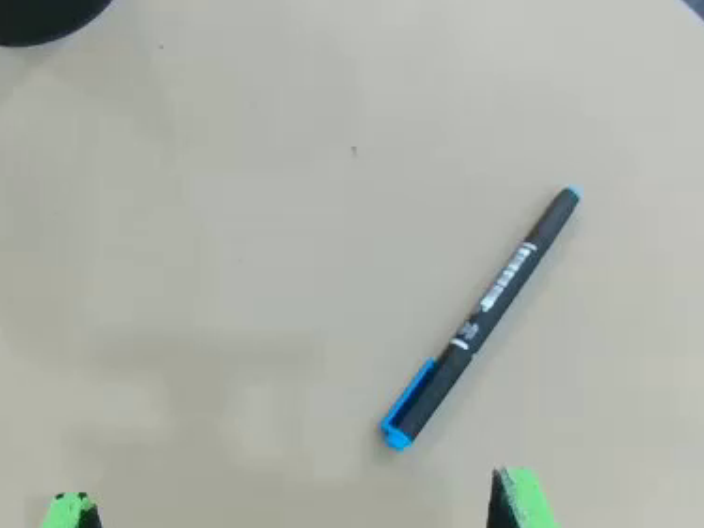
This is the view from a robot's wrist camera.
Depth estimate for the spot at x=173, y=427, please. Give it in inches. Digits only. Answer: 9.2
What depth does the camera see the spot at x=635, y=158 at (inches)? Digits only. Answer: 12.0
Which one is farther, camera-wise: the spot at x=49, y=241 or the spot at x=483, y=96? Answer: spot at x=483, y=96
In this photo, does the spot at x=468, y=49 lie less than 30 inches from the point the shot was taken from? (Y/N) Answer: Y
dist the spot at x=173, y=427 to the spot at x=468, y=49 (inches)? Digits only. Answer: 8.0
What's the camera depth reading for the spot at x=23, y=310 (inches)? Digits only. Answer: 9.0
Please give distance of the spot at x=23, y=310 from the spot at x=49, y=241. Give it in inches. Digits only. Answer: 1.1
